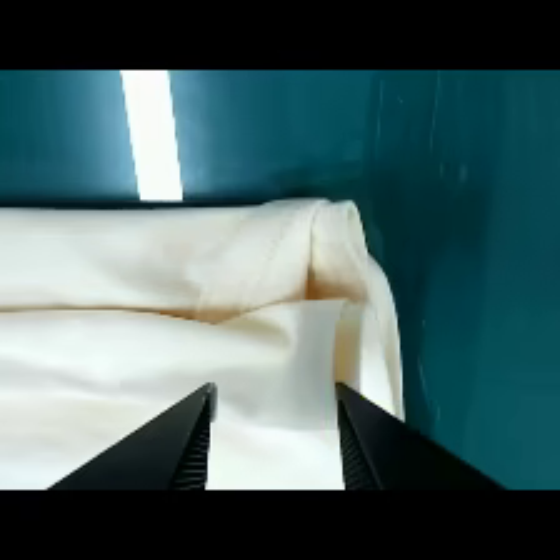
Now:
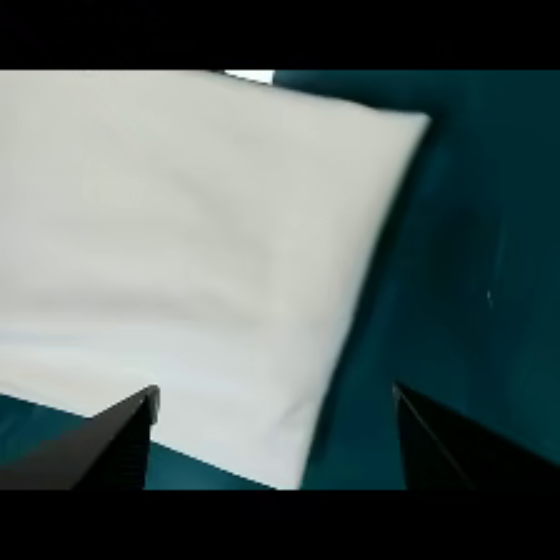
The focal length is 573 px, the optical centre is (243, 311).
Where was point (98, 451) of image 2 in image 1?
on the gripper
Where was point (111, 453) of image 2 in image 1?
on the gripper
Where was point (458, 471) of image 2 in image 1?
on the gripper
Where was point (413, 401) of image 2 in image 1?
on the gripper
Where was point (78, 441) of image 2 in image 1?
on the gripper
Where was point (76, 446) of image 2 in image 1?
on the gripper
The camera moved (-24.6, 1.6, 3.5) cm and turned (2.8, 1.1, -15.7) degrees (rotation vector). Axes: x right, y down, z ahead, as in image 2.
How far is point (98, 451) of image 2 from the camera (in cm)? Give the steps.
Match in image 1: it moves with the camera, so can't triangulate
Estimated depth: about 12.6 cm
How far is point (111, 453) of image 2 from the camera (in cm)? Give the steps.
Match in image 1: it moves with the camera, so can't triangulate
Estimated depth: about 13.3 cm
